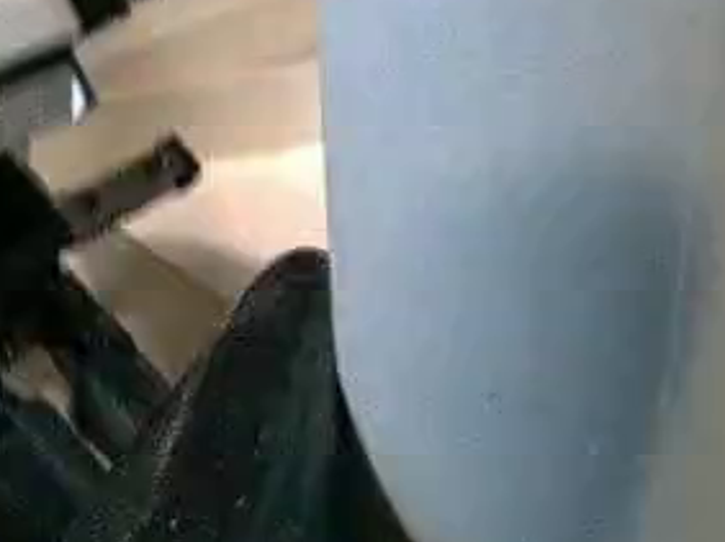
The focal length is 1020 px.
### what depth is the leg at (x=610, y=106) at
(A) 5.6 cm
(B) 1.2 cm
(C) 2.6 cm
(D) 12.4 cm
A

### If I'm looking through this camera, how far away is the spot at (x=456, y=445)?
(A) 10.2 cm
(B) 7.1 cm
B

### Depth estimate for the spot at (x=260, y=371), please.
(A) 7.9 cm
(B) 1.8 cm
(C) 3.8 cm
(D) 16.5 cm
A

